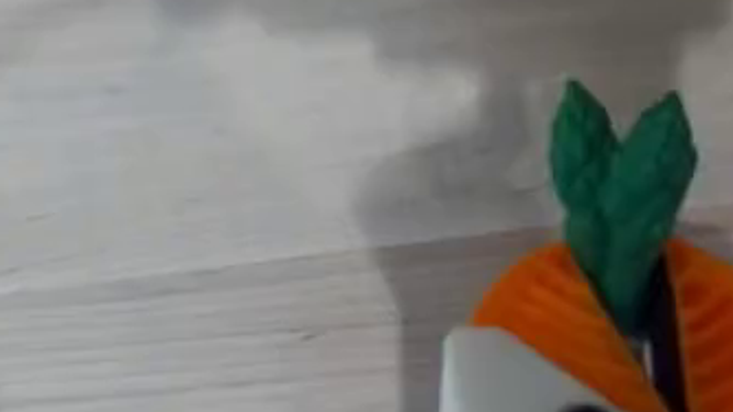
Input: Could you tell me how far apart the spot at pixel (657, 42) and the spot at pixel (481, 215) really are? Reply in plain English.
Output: They're about 73 mm apart.
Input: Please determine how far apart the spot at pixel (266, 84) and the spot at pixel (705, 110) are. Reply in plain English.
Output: Around 132 mm, point to point.
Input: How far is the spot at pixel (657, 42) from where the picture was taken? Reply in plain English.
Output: 232 mm.
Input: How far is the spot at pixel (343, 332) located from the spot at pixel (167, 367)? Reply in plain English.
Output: Just about 59 mm.
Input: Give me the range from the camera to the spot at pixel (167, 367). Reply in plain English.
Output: Its depth is about 265 mm.
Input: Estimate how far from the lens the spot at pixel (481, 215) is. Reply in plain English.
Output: Approximately 246 mm.
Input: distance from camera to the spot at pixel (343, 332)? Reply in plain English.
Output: Around 257 mm.
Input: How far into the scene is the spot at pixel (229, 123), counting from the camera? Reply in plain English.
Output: Around 248 mm.
